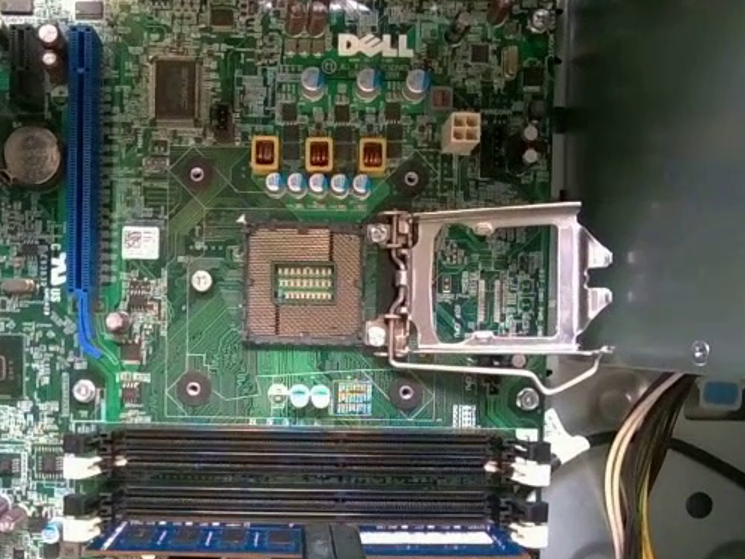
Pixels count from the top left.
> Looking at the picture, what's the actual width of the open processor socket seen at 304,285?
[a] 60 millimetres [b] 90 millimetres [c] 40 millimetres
c
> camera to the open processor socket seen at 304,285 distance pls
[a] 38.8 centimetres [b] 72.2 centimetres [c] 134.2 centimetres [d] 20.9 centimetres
d
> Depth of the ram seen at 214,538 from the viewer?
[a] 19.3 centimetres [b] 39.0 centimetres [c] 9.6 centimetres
a
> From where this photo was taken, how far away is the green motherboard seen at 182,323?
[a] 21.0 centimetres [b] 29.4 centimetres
a
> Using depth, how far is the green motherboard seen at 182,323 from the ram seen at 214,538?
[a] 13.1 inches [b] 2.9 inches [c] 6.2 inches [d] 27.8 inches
b
